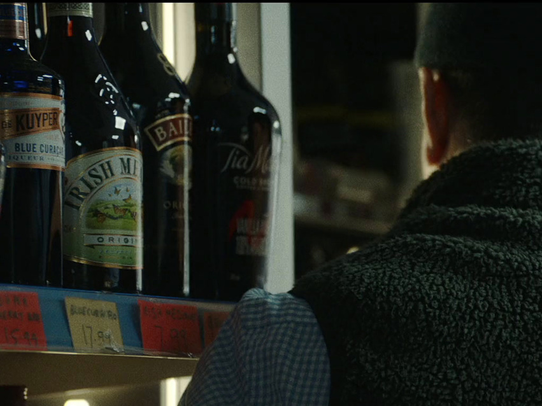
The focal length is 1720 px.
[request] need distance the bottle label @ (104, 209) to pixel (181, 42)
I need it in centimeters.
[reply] It's about 32.5 cm.
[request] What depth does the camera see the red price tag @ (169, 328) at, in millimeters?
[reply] It's roughly 1417 mm from the lens.
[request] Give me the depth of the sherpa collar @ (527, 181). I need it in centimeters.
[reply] Estimated at 151.9 cm.
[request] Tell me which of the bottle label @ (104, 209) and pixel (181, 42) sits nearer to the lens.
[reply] I'd say the bottle label @ (104, 209).
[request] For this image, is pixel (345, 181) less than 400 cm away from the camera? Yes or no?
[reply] yes
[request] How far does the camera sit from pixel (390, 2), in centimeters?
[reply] I'd say 255.0 cm.
